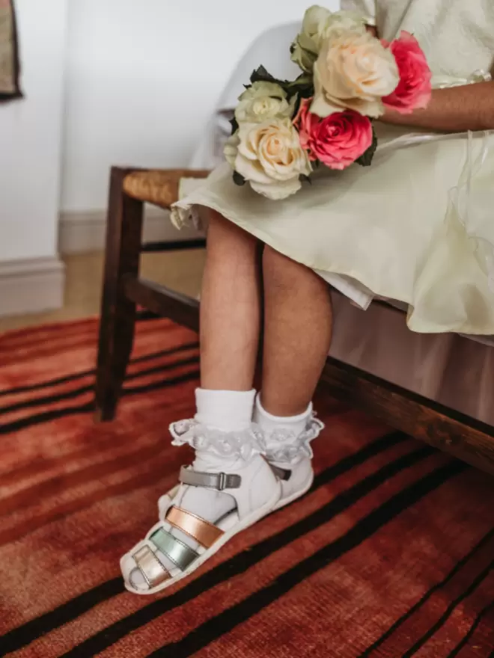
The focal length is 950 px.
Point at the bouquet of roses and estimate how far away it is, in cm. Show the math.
Pixel: (323, 103)
Edges: (233, 175), (410, 34)
Span in the image = sqrt((410 - 233)^2 + (175 - 34)^2) = 226 px
Real span ≈ 19.5 cm
Distance from the camera = focal length * real span / span in the image = 950 * 19.5 / 226 = 82.0 cm
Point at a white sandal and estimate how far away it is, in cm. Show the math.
Pixel: (203, 532)
Edges: (134, 593), (258, 437)
Span in the image = sqrt((258 - 134)^2 + (593 - 437)^2) = 199 px
Real span ≈ 19.8 cm
Distance from the camera = focal length * real span / span in the image = 950 * 19.8 / 199 = 94.5 cm
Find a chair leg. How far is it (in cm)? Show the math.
Pixel: (115, 295)
Edges: (108, 419), (126, 170)
Span in the image = sqrt((126 - 108)^2 + (419 - 170)^2) = 250 px
Real span ≈ 32.2 cm
Distance from the camera = focal length * real span / span in the image = 950 * 32.2 / 250 = 122.4 cm
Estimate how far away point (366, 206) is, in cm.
87.7
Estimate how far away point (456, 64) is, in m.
0.956
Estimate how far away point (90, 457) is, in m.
1.153
